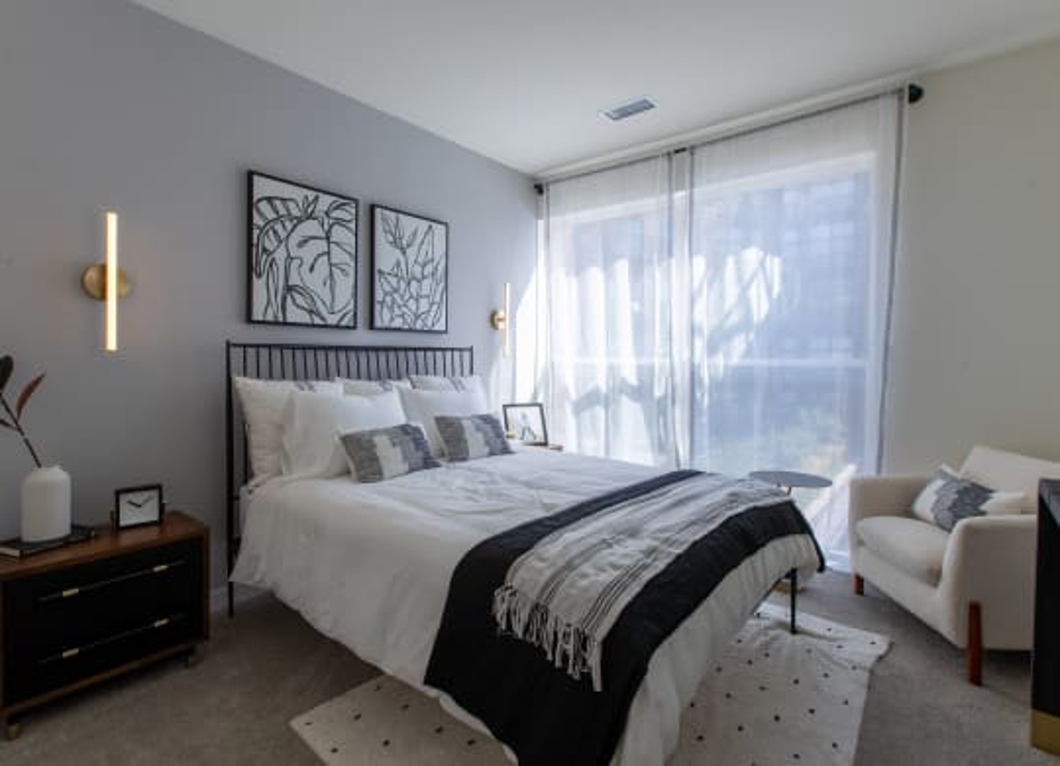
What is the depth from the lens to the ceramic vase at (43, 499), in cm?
198.5
